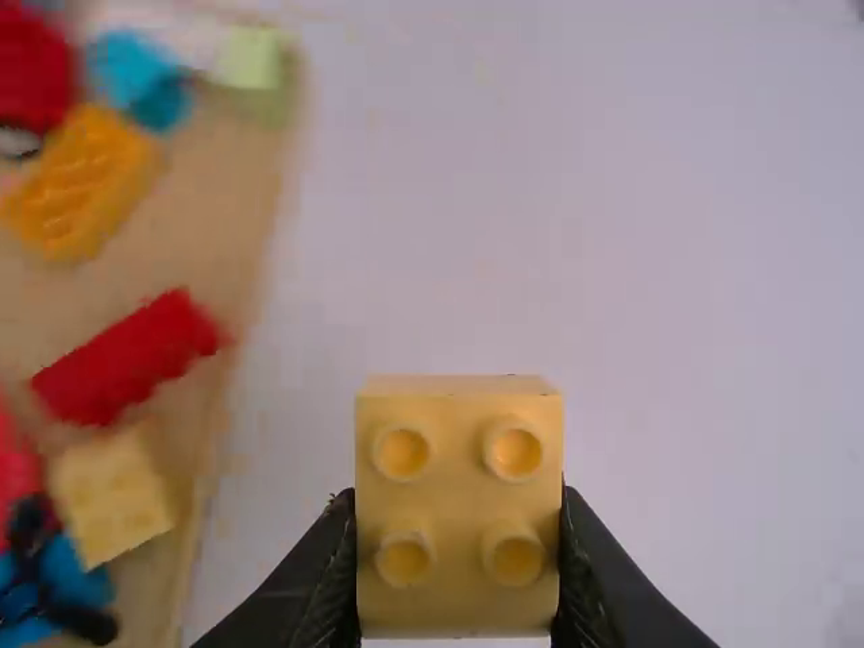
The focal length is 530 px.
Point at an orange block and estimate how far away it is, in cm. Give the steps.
Location: (81, 182)
Edges: (30, 250), (133, 123)
Span in pixels = √((133 - 30)² + (250 - 123)²) = 164 px
Actual span ≈ 7.2 cm
Depth = focal length · actual span / span in pixels = 530 · 7.2 / 164 = 23.3 cm
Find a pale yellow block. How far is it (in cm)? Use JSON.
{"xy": [459, 506], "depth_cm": 8.0}
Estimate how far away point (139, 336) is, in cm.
21.0
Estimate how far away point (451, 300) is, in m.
0.26
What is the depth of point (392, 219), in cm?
26.5
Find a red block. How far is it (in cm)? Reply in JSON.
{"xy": [128, 357], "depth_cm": 20.9}
